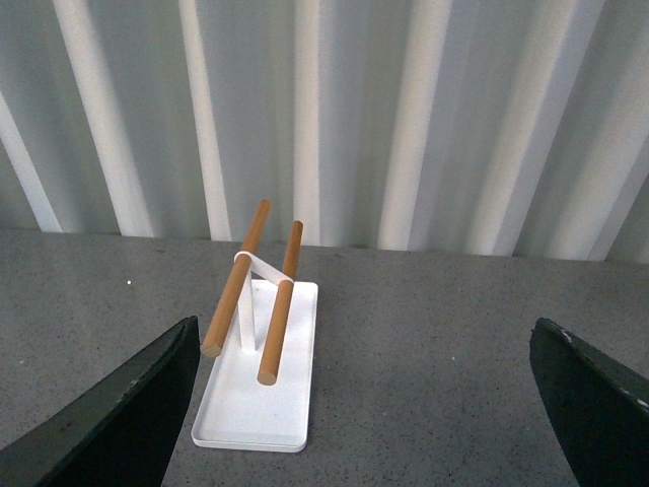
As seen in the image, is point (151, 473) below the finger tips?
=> yes
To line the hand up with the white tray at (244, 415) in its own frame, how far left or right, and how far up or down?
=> 3.5 in left / 10.8 in down
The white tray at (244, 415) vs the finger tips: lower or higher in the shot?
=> lower
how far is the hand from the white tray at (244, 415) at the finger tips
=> 13.6 in
